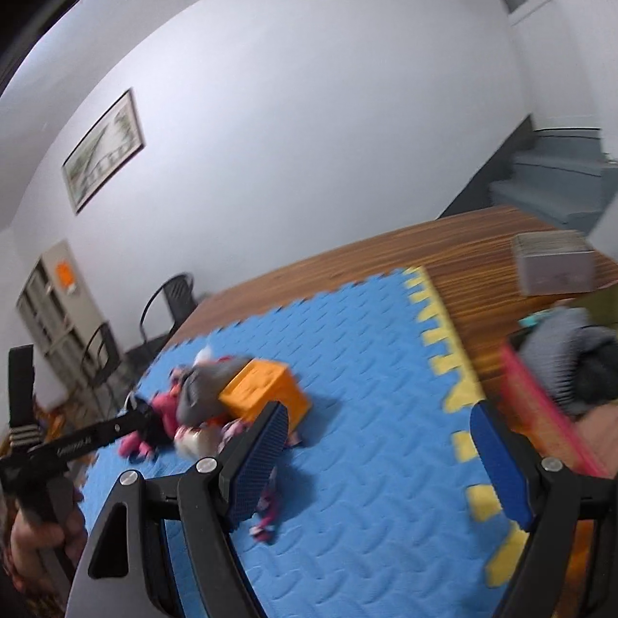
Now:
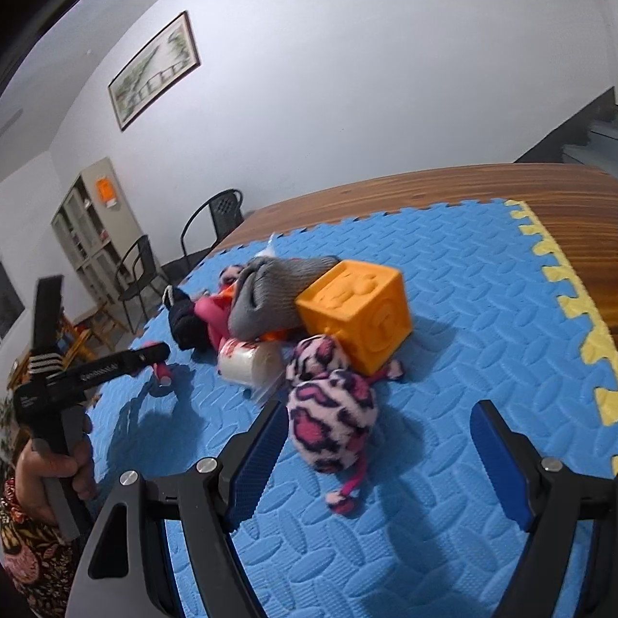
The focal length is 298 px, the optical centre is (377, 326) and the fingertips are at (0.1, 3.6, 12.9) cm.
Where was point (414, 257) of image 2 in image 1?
[320, 341]
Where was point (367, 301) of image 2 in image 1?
[263, 392]
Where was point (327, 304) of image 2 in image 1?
[240, 396]
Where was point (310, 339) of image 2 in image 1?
[230, 423]
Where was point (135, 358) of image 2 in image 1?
[110, 429]
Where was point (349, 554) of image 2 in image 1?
[271, 570]
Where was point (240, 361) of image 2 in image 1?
[189, 442]
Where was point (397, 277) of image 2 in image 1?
[285, 371]
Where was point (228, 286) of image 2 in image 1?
[175, 385]
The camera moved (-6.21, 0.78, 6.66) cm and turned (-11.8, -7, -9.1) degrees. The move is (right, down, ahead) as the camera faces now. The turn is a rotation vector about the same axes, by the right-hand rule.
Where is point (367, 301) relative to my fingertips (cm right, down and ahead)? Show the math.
Match in image 1: (263, 392)
Lens distortion: too large to triangulate
Depth ≈ 17.5 cm
Right of the camera = (x - centre x) · depth / focal length = (367 - 377) · 17.5 / 298 = -0.6 cm
Down from the camera = (y - centre y) · depth / focal length = (301 - 326) · 17.5 / 298 = -1.5 cm
From the fingertips = (right, down, depth) - fingertips = (-0.6, -1.5, 17.5) - (0.1, 3.6, 12.9) = (-0.7, -5.1, 4.6) cm
Would the fingertips close on that exact spot? no
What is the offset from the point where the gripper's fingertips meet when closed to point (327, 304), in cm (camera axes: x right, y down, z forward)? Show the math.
Match in image 1: (240, 396)
Lens distortion: too large to triangulate
Depth ≈ 18.4 cm
Right of the camera = (x - centre x) · depth / focal length = (327 - 377) · 18.4 / 298 = -3.1 cm
Down from the camera = (y - centre y) · depth / focal length = (304 - 326) · 18.4 / 298 = -1.4 cm
From the fingertips = (right, down, depth) - fingertips = (-3.1, -1.4, 18.4) - (0.1, 3.6, 12.9) = (-3.2, -5.0, 5.5) cm
Would the fingertips close on that exact spot? no
